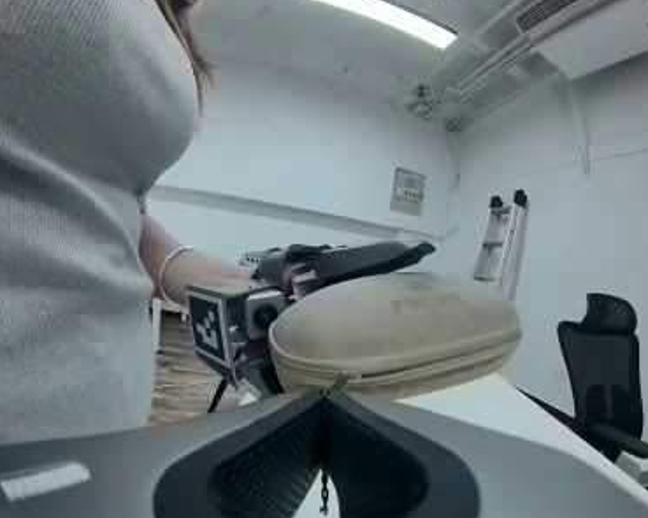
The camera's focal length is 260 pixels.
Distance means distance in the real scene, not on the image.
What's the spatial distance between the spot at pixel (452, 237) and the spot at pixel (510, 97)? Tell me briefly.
About 1.72 metres, straight-line.
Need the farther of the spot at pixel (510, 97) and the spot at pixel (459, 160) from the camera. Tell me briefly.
The spot at pixel (459, 160) sits farther back.
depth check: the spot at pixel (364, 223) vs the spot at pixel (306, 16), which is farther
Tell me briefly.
It would be the spot at pixel (364, 223).
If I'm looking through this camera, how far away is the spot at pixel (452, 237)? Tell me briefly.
It's roughly 3.03 metres from the lens.
